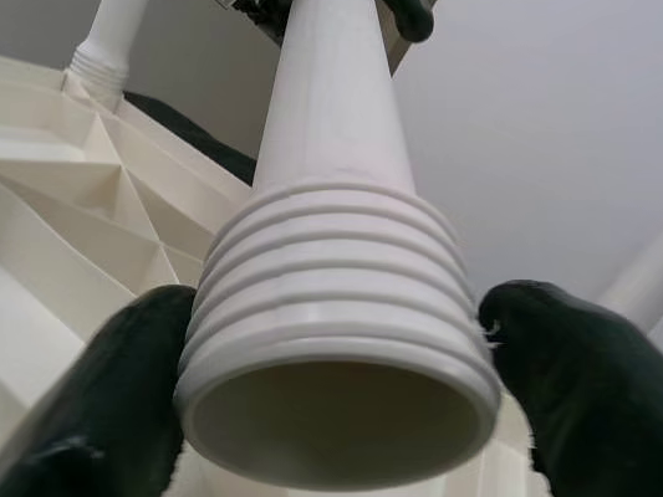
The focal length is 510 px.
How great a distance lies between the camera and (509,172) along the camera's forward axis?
0.595 meters

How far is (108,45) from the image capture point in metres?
0.455

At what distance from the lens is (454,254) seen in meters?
0.078

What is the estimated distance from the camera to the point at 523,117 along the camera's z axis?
1.937 ft

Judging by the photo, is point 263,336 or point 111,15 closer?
point 263,336

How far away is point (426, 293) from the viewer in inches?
2.63

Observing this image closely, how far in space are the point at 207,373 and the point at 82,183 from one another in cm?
27.8

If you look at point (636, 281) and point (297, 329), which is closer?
point (297, 329)

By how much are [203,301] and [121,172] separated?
282 mm

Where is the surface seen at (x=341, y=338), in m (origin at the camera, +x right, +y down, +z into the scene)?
(0.001, 0.011, 0.059)

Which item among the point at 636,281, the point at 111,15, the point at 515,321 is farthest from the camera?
the point at 111,15

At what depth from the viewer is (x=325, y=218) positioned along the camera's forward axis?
0.072 meters

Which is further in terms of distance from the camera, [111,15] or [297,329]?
[111,15]

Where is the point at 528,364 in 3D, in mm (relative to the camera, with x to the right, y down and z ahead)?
(31, 19, 81)

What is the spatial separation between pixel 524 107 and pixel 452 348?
592 mm

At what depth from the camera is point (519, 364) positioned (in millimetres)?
83

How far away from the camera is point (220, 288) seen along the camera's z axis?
71 mm

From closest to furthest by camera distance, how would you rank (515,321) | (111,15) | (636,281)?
(515,321) < (636,281) < (111,15)

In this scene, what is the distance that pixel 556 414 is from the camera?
0.239 ft

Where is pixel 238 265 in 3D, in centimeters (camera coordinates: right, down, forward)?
(-1.4, 0.2, 7.3)

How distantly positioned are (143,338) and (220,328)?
1.3cm
